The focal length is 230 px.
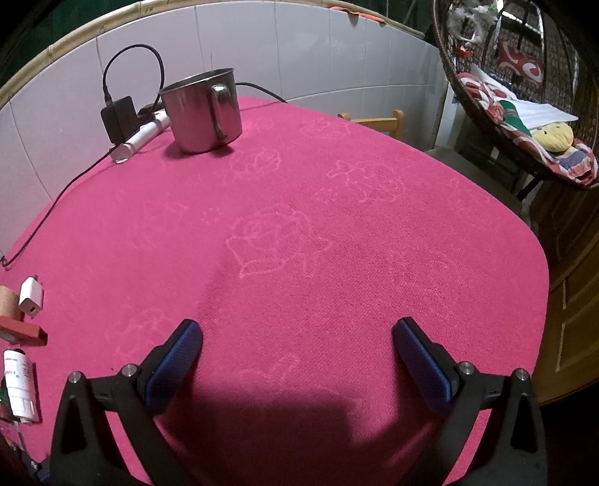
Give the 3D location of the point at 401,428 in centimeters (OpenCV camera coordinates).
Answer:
(5.2, 8.8, 8.1)

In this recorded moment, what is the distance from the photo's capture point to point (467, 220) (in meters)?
0.155

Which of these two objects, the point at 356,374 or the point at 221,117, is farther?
the point at 221,117

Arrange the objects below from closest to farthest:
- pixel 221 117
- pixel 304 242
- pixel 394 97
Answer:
pixel 304 242
pixel 221 117
pixel 394 97

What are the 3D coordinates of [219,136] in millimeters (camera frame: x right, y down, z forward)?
(-89, -134, 231)

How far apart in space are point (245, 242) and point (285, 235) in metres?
0.028

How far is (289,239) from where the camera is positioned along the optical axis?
155 mm

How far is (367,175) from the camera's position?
0.193 metres

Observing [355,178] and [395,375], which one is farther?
[355,178]

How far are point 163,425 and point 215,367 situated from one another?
1.98 inches

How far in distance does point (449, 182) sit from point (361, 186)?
0.098 meters

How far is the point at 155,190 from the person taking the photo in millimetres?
204

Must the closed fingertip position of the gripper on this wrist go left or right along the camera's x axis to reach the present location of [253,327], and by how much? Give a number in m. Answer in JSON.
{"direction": "left", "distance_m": 0.025}

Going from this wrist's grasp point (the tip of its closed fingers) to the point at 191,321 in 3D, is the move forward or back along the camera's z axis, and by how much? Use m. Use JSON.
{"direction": "back", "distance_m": 0.024}

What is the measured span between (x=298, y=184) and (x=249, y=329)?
12.5 centimetres

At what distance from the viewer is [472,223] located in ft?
0.501

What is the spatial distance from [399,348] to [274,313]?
7.0 cm

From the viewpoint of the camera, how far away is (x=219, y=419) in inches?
3.50

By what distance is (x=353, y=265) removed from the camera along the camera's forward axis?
14.0cm

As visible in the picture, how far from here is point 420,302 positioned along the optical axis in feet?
0.397

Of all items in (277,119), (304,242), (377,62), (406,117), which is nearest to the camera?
(304,242)

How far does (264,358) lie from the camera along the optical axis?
10.9 centimetres

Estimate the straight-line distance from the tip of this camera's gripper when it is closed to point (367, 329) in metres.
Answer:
0.040

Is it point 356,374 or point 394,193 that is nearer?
point 356,374

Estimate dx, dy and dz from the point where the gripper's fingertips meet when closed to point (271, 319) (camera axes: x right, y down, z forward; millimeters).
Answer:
(-15, 0, -7)

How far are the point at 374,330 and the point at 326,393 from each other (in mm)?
42

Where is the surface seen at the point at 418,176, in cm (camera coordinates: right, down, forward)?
(11.6, -7.3, 19.0)
